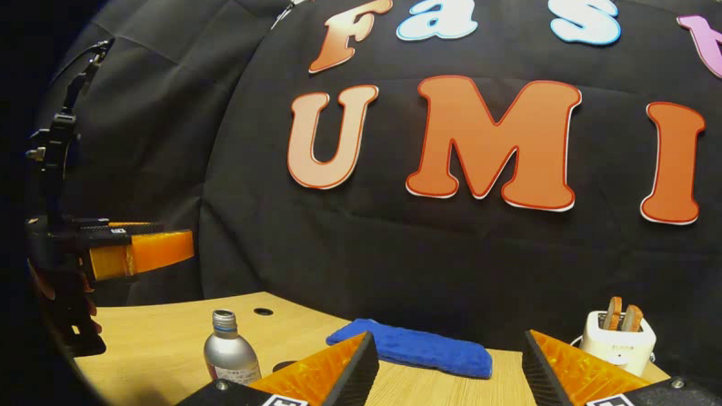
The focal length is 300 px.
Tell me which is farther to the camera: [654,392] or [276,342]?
[276,342]

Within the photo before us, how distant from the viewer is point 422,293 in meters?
0.594

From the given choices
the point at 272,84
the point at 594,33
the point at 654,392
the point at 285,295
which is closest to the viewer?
the point at 654,392

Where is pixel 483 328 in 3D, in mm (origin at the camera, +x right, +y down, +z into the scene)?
(243, 308, 526)

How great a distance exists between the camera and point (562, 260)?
1.433 feet

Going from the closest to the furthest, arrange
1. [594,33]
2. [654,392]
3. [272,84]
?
[654,392], [594,33], [272,84]

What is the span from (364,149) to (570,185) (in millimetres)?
455

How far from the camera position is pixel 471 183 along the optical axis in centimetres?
53.5

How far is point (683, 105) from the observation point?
0.871ft

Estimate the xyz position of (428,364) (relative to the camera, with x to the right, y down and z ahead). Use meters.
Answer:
(0.105, 0.347, 0.461)

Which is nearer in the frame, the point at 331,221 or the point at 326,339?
the point at 326,339

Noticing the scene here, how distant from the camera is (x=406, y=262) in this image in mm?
611

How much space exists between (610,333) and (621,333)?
0.020 meters

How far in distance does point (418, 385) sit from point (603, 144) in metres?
0.601

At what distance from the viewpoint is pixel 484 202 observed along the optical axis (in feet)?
1.716

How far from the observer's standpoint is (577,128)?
0.412 m

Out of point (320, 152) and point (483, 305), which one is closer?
point (483, 305)

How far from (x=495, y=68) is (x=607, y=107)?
259 mm

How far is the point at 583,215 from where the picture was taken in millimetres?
412

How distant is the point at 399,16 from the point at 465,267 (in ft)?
2.631

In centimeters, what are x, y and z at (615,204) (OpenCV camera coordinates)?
(44.8, 0.1, 37.4)

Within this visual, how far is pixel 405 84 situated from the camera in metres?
0.632

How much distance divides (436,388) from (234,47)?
134.7cm
